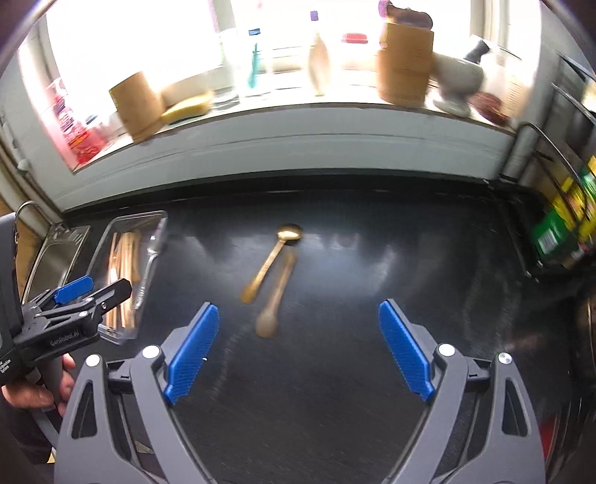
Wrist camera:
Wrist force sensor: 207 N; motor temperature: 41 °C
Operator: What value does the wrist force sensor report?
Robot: It reports 207 N.
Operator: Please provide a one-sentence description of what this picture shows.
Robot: A gripper with blue pads is positioned over a black counter holding two spoons and a clear tray of utensils, with various items on a windowsill behind it.
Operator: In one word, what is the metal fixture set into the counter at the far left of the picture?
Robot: Sink
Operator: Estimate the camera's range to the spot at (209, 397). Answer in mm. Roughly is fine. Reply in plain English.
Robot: Close to 250mm.
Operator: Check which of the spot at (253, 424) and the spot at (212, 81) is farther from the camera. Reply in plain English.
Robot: That would be the spot at (212, 81).
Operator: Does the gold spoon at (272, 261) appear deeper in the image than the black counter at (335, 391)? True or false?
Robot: true
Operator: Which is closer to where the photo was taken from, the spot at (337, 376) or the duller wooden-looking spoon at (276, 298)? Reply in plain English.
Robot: I'd say the spot at (337, 376).
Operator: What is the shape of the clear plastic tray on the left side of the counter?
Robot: The clear plastic tray is rectangular.
